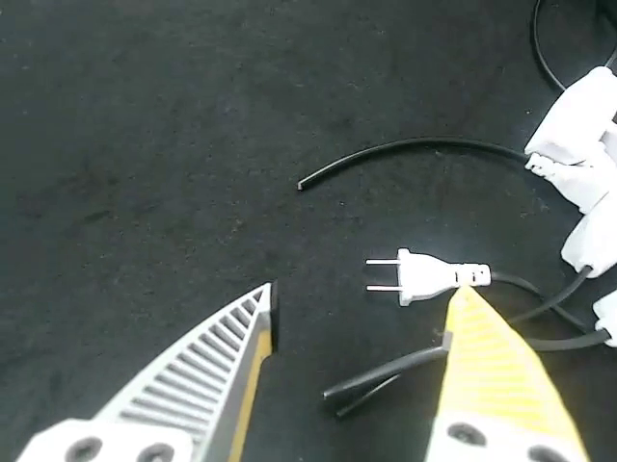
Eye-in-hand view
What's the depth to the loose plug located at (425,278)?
about 18.8 cm
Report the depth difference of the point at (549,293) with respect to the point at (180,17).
about -5.0 cm
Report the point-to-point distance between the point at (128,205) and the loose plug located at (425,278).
about 13.7 cm
